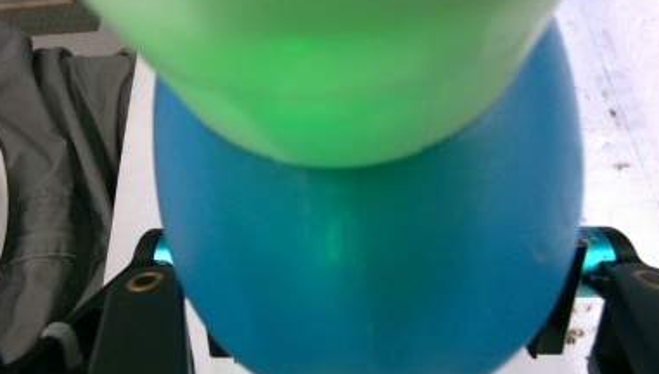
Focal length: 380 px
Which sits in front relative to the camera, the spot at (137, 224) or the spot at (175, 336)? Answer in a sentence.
The spot at (175, 336) is nearer the lens.
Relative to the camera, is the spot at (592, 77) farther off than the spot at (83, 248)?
no
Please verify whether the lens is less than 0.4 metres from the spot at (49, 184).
yes
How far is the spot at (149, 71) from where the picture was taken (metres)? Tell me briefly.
Looks like 0.259 metres.
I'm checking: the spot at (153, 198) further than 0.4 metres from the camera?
no
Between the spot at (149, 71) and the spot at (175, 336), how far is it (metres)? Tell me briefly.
Somewhere around 0.245 metres.
